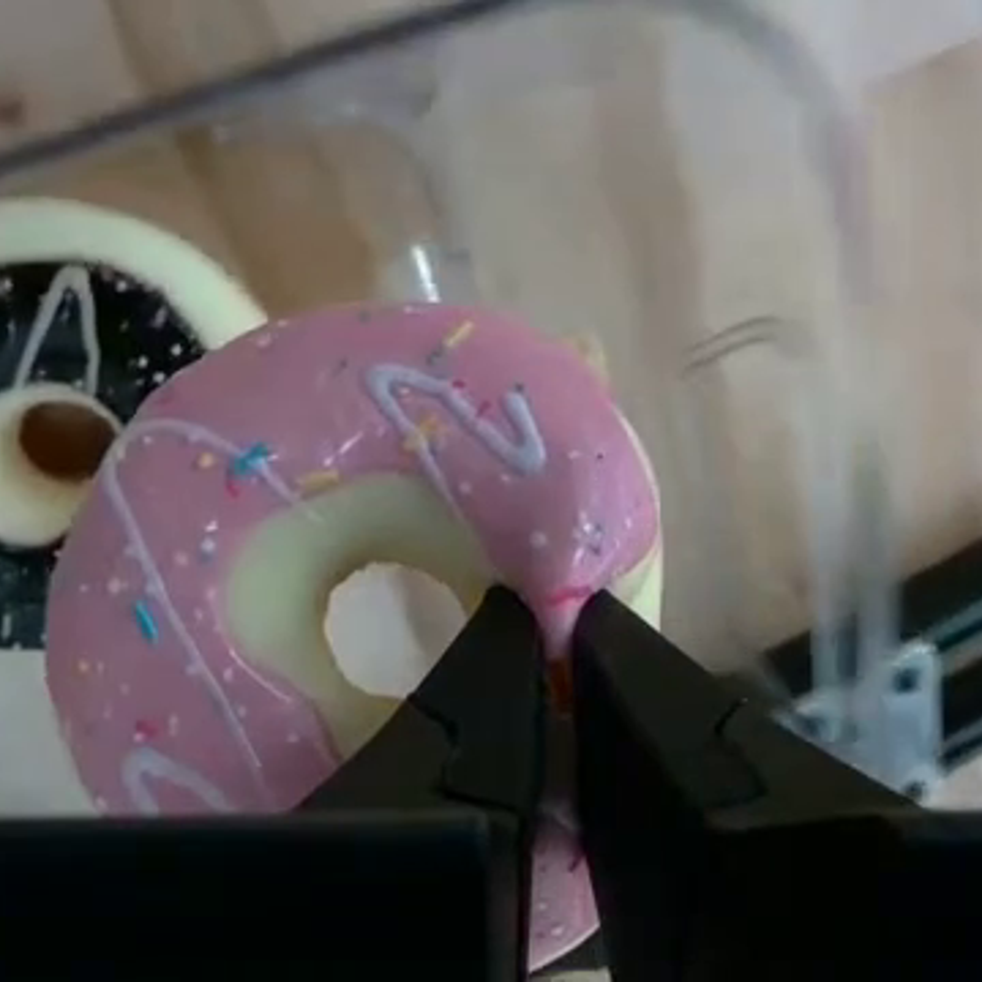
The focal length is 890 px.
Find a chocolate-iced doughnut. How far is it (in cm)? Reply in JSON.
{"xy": [9, 323], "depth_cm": 13.6}
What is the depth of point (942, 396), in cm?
24.5
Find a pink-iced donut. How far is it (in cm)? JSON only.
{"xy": [385, 435], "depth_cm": 10.0}
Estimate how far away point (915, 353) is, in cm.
23.5
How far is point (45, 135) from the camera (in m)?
0.153
